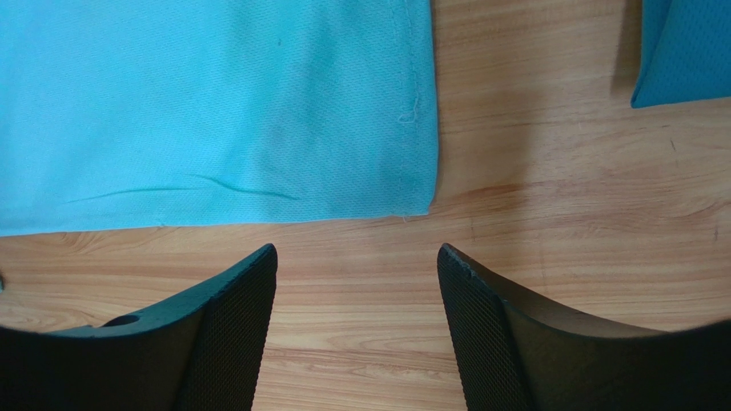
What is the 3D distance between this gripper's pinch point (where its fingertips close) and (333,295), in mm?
70

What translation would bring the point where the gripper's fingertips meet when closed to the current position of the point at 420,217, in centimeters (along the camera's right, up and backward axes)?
(2.9, 1.1, -2.6)

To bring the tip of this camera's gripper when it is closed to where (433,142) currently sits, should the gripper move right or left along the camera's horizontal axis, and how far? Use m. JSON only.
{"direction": "right", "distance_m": 0.032}

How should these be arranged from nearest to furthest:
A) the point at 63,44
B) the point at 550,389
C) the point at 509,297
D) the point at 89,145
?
the point at 550,389 → the point at 509,297 → the point at 63,44 → the point at 89,145

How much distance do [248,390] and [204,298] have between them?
0.039 m

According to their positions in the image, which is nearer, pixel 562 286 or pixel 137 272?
pixel 562 286

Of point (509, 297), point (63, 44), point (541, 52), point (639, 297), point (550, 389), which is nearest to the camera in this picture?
point (550, 389)

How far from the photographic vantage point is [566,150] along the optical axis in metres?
0.148

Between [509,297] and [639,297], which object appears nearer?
[509,297]

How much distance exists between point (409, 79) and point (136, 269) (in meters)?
0.219

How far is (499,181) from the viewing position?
16.0cm

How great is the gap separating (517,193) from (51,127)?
0.879ft

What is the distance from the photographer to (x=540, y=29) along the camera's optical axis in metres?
0.135

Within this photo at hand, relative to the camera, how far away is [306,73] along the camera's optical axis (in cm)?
16.5

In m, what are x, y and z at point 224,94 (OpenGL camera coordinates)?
(-0.068, 0.054, -0.182)

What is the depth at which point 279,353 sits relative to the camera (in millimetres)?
239

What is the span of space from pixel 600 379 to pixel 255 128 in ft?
0.554

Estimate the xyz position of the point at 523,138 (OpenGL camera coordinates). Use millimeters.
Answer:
(67, 27, -151)

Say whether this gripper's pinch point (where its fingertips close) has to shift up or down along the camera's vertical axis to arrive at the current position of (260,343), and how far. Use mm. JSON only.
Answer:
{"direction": "down", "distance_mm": 29}

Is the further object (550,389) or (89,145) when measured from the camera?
(89,145)

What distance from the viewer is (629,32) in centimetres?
12.8

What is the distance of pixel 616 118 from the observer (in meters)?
0.139

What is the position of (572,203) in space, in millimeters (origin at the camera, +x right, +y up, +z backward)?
(90, 0, -155)

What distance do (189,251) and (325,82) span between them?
139mm

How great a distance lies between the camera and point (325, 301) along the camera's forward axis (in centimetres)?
21.2

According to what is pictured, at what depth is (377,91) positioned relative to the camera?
160mm

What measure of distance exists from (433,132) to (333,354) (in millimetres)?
149
